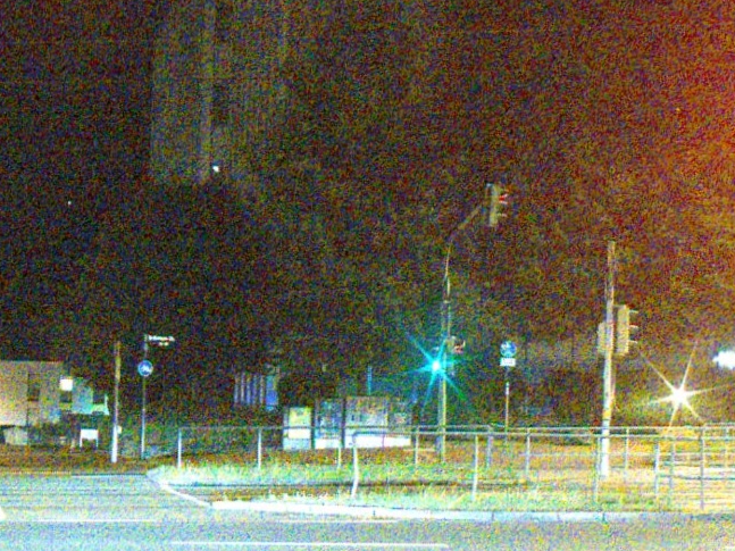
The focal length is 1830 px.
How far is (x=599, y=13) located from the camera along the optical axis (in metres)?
56.4

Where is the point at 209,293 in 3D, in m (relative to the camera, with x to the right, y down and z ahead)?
(-4.94, 0.52, 57.67)

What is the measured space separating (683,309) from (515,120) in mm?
7223

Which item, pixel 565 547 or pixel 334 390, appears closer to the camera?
pixel 565 547

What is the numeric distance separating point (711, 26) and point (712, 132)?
315cm

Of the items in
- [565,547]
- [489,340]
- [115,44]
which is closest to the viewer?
[565,547]

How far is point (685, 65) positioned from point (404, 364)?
11.9 m

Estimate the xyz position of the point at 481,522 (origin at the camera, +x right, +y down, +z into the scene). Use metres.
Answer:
(1.39, 2.90, 22.95)

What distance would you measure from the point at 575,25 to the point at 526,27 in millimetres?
1558

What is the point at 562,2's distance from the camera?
56019 mm

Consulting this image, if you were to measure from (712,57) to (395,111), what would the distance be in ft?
29.4

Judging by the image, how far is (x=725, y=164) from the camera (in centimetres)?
5375

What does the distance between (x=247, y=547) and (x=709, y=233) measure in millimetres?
35587

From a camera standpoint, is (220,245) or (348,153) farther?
(220,245)

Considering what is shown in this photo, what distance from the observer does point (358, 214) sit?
53.4m

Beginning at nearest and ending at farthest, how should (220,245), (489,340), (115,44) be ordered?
1. (115,44)
2. (489,340)
3. (220,245)

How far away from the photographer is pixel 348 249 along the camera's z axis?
52.6 m

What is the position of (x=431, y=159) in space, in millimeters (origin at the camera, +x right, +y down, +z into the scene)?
(1915, -3382, 57953)

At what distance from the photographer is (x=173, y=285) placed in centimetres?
5794

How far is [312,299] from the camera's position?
5638 cm

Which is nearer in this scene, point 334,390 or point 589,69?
point 589,69

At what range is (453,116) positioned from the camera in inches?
2239

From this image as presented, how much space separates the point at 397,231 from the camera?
52.4m
